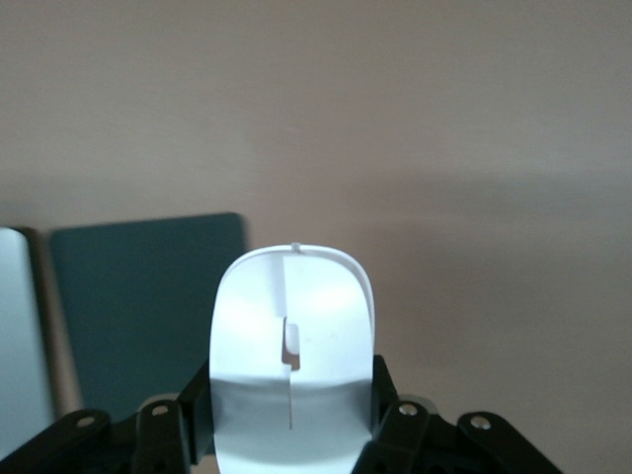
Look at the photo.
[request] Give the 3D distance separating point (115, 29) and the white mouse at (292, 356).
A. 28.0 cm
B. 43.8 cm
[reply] A
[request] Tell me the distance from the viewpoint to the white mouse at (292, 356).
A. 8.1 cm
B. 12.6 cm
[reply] B
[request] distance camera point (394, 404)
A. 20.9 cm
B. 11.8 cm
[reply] B
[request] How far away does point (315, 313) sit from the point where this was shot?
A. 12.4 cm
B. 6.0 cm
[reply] A
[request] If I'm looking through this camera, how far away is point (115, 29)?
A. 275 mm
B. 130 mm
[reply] A
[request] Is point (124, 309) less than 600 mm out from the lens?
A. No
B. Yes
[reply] B
